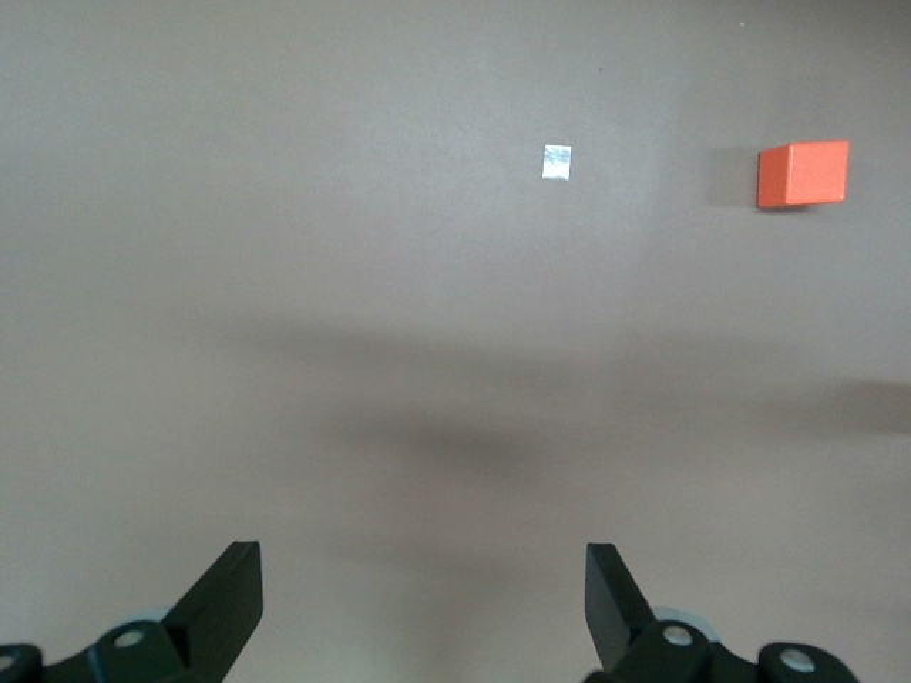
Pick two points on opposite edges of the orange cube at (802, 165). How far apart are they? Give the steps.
Physical size ≈ 5.0 cm
Edge pixels: (801, 142), (805, 203)
Size in the image = sqrt((805 - 801)^2 + (203 - 142)^2) = 61 px
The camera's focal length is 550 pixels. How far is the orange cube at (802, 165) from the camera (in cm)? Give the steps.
Depth = focal length * physical size / size in the image = 550 * 5.0 / 61 = 45.1 cm
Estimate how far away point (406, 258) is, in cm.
51.8
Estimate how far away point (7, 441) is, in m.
0.56
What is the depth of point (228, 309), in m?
0.53
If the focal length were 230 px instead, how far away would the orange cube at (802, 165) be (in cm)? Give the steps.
Depth = focal length * physical size / size in the image = 230 * 5.0 / 61 = 18.9 cm
